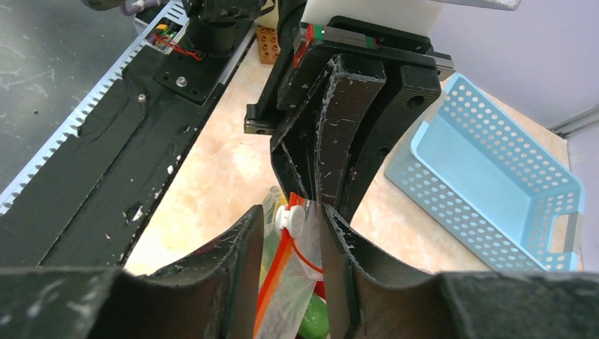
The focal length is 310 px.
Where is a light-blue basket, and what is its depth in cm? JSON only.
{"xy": [470, 167], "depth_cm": 54.5}
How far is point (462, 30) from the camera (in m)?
0.615
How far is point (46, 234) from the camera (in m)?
0.296
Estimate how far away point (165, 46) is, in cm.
41.8
